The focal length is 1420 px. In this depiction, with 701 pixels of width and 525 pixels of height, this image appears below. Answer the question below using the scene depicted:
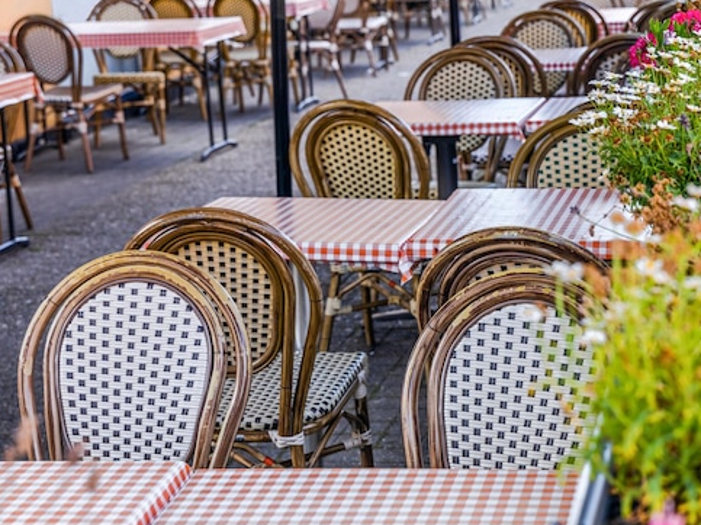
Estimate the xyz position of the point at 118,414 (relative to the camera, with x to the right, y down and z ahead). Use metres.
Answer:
(-0.45, 0.29, 2.76)

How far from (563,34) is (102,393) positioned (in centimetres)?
529

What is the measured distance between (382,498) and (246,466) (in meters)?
1.51

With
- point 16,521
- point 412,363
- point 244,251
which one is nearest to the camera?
point 16,521

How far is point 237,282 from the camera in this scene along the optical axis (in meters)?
3.37

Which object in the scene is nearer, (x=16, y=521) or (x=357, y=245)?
(x=16, y=521)

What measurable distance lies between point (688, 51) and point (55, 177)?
635 centimetres

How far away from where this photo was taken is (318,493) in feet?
6.96

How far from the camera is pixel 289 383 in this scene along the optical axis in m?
3.33

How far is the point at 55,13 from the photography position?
33.9 ft

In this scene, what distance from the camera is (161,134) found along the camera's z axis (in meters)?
10.00

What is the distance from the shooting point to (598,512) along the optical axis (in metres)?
1.37

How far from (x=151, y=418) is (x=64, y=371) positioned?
19 centimetres

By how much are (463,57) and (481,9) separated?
1139 centimetres

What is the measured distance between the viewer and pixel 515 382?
99.2 inches

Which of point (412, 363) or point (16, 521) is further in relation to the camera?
point (412, 363)

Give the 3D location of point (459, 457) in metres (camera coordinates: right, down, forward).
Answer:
(0.19, 0.35, 2.55)

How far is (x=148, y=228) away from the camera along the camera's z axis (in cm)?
330

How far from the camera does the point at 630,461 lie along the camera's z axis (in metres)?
1.35

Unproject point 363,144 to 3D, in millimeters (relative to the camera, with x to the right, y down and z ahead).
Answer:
(44, -400, 4821)

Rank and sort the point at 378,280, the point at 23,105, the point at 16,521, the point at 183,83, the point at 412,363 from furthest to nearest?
the point at 183,83
the point at 23,105
the point at 378,280
the point at 412,363
the point at 16,521

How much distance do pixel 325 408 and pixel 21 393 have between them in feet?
3.02

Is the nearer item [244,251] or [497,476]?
[497,476]
